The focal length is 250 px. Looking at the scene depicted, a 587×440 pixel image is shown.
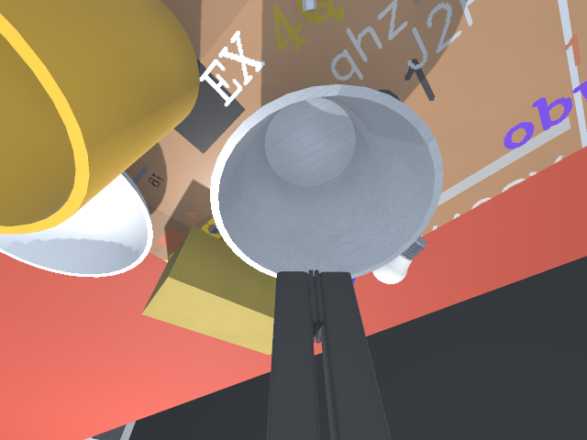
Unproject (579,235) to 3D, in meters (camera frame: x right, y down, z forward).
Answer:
(0.250, 0.013, 0.217)

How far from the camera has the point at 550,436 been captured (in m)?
0.31

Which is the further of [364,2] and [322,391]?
[322,391]

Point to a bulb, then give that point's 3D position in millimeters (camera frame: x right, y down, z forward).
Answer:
(400, 263), at (84, 34, 196)

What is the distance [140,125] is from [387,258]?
113 millimetres

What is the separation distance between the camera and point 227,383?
38.1 cm

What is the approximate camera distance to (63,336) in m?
0.29

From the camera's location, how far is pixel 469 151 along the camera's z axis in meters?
0.17

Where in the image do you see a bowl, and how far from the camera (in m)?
(91, 236), 0.190 m

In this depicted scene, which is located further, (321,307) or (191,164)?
(191,164)

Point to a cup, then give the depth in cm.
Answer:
[326,181], 17.3 cm

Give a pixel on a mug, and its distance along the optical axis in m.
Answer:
[96, 93], 0.061 m

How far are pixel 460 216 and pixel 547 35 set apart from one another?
11.8 centimetres

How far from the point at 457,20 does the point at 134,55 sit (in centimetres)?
14.9

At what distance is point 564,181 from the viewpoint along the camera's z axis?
0.602 ft

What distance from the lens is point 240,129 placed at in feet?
0.26

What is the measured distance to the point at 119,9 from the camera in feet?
0.26

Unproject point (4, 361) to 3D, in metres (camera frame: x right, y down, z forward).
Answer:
(-0.370, 0.181, 0.318)

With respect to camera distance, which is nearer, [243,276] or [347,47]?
[347,47]

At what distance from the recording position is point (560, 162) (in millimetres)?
174

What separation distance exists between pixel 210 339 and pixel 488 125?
33.7cm

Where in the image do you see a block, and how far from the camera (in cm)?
[215,293], 16.9 cm
